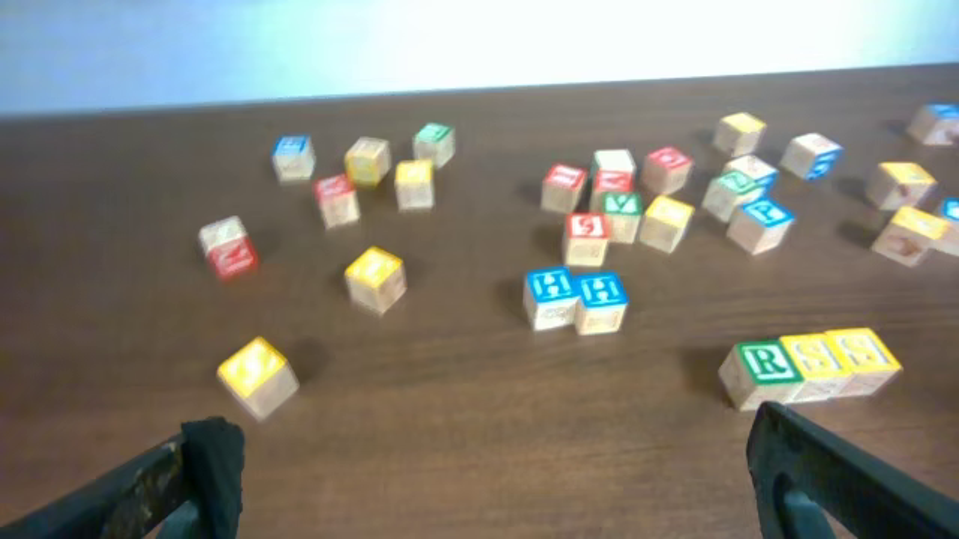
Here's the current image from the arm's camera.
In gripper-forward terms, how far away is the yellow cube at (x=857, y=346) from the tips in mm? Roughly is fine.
179 millimetres
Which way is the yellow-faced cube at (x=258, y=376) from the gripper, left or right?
left
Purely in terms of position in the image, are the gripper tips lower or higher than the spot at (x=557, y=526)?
higher
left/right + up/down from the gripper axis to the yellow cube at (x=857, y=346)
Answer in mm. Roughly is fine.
right: 236 millimetres, down: 103 millimetres
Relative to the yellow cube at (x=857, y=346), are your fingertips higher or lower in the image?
lower
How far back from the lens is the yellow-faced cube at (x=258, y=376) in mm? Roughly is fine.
290 millimetres
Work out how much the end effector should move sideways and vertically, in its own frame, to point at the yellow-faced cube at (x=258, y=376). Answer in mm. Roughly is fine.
left: 132 millimetres, down: 113 millimetres
